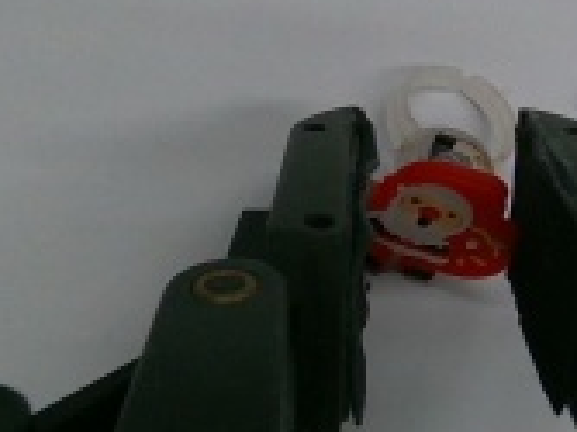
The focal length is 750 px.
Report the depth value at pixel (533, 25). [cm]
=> About 12.9 cm.
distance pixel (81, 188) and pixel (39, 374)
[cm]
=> The distance is about 2.6 cm.
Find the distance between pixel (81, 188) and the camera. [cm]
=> About 11.2 cm.
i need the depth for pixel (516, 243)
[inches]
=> 3.8 in, roughly.
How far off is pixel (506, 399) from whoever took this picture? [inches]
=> Its depth is about 4.5 in.
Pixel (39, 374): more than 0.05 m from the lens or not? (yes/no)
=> yes
